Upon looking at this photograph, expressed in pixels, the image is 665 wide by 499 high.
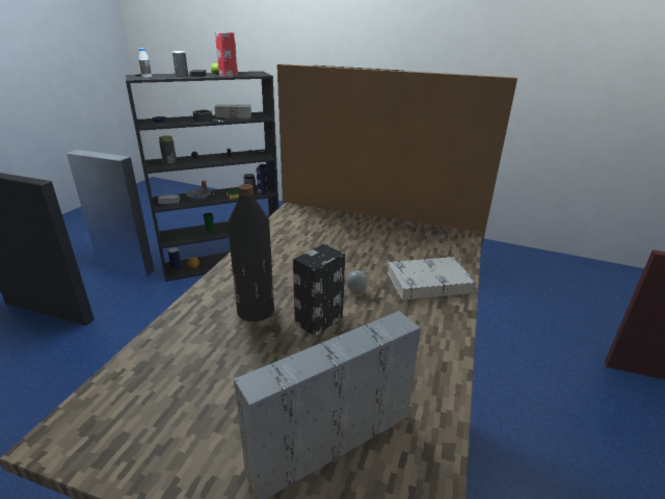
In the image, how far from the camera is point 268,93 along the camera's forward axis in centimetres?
249.8

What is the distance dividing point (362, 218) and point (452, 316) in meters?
0.57

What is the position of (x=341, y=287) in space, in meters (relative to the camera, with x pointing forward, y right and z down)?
(0.962, 0.020, 0.084)

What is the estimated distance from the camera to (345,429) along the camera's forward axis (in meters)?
0.67

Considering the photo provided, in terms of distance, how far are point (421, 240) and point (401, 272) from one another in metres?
0.27

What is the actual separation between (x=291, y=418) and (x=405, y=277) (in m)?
0.60

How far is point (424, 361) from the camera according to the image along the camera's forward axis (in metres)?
0.89

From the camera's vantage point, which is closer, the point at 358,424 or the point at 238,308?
the point at 358,424

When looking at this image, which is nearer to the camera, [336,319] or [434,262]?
[336,319]

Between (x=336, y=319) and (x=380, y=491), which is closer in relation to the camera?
(x=380, y=491)

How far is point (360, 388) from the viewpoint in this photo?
2.120 feet

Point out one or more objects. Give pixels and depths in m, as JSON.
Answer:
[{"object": "box", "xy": [324, 401], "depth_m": 0.612}, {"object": "book", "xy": [430, 278], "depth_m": 1.109}, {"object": "ball", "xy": [357, 281], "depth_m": 1.068}, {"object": "bottle", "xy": [250, 257], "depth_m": 0.911}]

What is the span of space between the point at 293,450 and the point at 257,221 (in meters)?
0.45

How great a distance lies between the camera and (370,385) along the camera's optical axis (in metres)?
0.66

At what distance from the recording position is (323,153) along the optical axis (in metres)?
1.47

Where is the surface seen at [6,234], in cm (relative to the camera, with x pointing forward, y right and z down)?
(218.1, -164.2, -7.6)

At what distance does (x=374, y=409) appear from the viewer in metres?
0.69

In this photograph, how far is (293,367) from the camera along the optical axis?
0.59 metres
